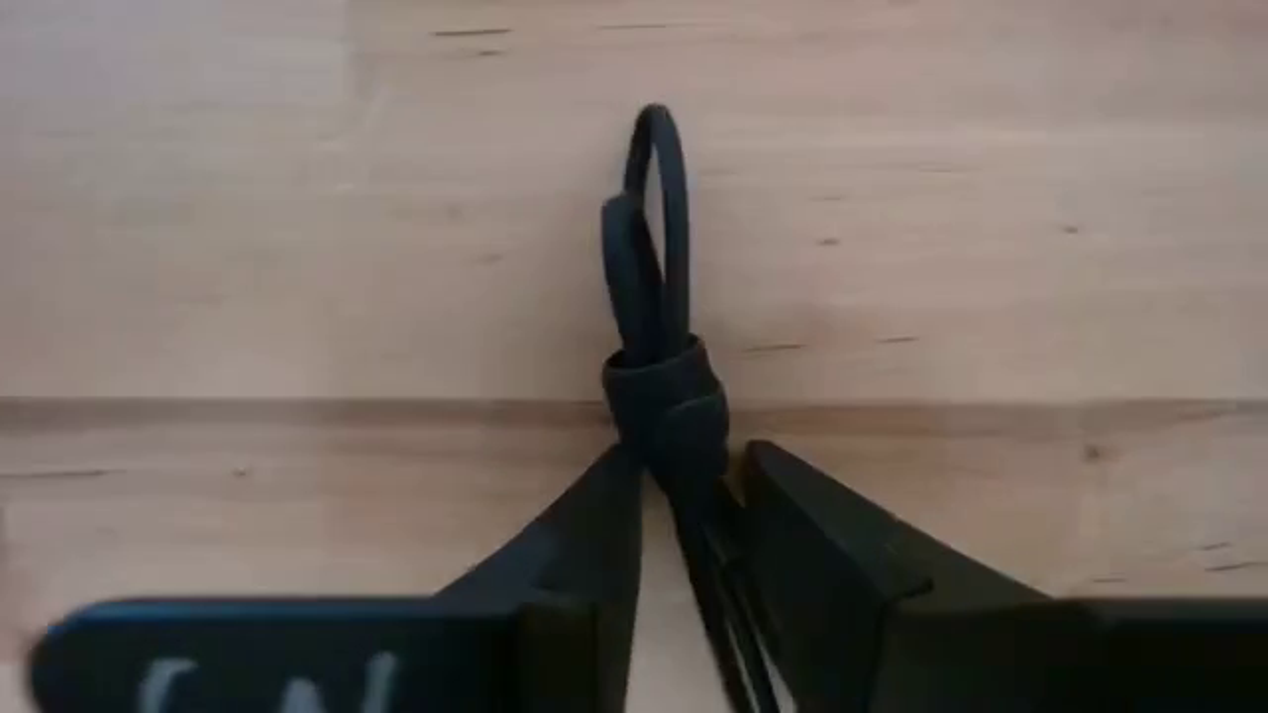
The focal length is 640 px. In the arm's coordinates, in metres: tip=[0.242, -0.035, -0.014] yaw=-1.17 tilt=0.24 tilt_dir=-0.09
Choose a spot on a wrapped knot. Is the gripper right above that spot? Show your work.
Wrapped knot: pixel (668, 408)
Spot straight below the gripper: (698, 474)
Gap right in the picture ≈ -0.008 m
Gap up in the picture ≈ 0.015 m
Picture right, in the arm's axes = (cos(yaw), sin(yaw)) = (cos(-1.17), sin(-1.17)) = (0.390, -0.921)
Picture up, in the arm's axes = (-sin(yaw), cos(yaw)) = (0.921, 0.390)
Move = gap right * picture right + gap up * picture up = -0.008 * (0.390, -0.921) + 0.015 * (0.921, 0.390) = (0.011, 0.013) m
New position = tip + move = (0.242, -0.035) + (0.011, 0.013) = (0.253, -0.022) m
Distance to move = sqrt(0.011^2 + 0.013^2) = 0.017 m
Lined up (within 0.02 m)? 0.017 < 0.02, so yes
